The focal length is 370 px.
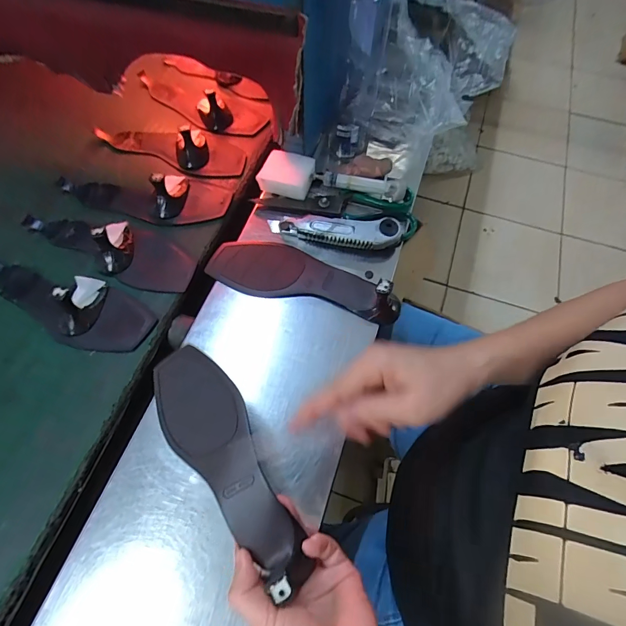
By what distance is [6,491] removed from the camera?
1.158 feet

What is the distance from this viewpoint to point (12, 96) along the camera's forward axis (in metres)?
0.548

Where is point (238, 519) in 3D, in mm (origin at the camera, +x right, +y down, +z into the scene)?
(-56, 156, 278)

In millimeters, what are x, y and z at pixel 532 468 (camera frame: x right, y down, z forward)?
(127, 90, 213)

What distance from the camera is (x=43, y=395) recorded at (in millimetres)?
396

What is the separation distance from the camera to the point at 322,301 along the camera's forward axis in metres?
0.426

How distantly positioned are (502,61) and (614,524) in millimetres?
658

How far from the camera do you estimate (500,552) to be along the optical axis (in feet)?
0.674

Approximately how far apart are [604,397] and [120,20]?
0.581 meters

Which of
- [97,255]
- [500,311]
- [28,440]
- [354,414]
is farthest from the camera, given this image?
[500,311]

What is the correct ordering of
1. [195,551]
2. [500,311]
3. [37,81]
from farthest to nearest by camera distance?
1. [500,311]
2. [37,81]
3. [195,551]

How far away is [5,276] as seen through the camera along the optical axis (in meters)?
0.454

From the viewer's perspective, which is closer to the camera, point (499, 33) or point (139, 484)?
point (139, 484)

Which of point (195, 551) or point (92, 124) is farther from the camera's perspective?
point (92, 124)

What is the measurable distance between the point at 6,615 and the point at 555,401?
18.12 inches

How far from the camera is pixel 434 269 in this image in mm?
1531

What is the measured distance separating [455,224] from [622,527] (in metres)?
1.571

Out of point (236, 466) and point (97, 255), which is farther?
point (97, 255)

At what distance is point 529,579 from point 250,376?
270 mm

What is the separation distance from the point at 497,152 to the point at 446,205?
0.404m

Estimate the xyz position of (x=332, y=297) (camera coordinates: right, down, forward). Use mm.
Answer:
(23, -17, 424)

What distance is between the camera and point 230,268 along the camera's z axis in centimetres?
43.7

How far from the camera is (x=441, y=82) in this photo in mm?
520
